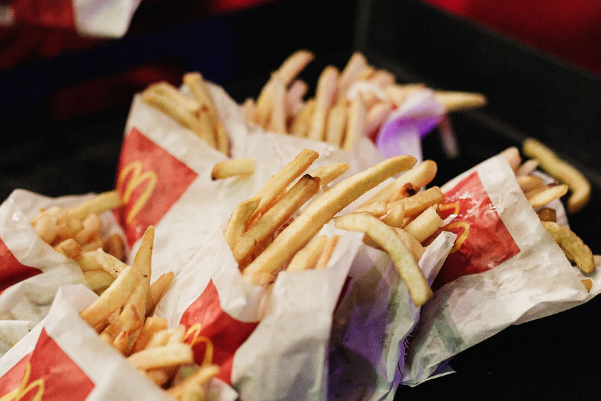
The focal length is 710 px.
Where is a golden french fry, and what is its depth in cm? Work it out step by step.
Pixel: (324, 214)
Opposite edges: (243, 272), (407, 154)
Span in the image = √((407 − 243)² + (272 − 154)²) = 202 px
True span ≈ 8.4 cm
Depth = focal length × true span ÷ span in the image = 710 × 8.4 ÷ 202 = 29.5 cm
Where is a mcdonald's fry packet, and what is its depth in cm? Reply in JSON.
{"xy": [267, 357], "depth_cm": 26.8}
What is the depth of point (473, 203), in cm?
33.1
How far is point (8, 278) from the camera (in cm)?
33.1
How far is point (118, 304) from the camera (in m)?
0.289
